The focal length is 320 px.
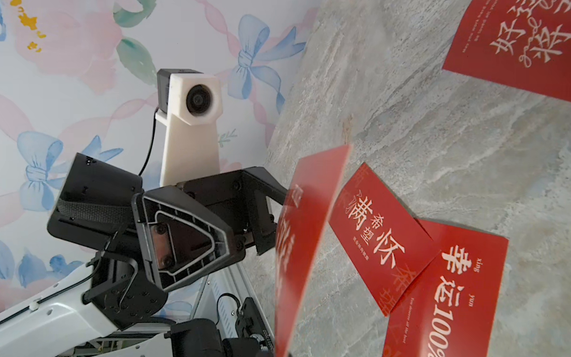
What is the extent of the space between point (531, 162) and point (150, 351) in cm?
45.1

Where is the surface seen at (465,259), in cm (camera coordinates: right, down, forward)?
(15.3, 6.5, 27.3)

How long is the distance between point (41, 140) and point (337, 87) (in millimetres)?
491

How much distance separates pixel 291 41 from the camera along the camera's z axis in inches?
25.05

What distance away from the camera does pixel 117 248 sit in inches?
11.47

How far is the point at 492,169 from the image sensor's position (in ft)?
0.886

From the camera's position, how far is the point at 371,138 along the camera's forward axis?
1.300 feet

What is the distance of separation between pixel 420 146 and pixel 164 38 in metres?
0.448

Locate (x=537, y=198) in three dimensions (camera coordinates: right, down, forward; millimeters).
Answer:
(188, 14, 240)

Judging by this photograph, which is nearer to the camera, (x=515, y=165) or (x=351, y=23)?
(x=515, y=165)

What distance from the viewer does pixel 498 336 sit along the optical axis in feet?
0.800

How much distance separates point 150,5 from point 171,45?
0.202 ft

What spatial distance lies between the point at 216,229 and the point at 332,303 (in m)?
0.272

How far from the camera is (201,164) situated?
249 millimetres

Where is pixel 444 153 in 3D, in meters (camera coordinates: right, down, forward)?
(0.153, -0.022, 0.310)

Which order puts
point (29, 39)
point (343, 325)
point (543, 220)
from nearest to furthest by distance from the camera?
point (543, 220) → point (343, 325) → point (29, 39)

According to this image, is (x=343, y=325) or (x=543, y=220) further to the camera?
(x=343, y=325)

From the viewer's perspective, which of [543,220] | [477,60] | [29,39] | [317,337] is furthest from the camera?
[29,39]

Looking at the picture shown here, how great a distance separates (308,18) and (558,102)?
485mm

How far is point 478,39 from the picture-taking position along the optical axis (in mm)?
299

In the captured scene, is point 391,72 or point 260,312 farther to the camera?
point 260,312

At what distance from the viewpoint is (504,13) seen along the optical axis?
0.282 metres

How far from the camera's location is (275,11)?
0.604 meters
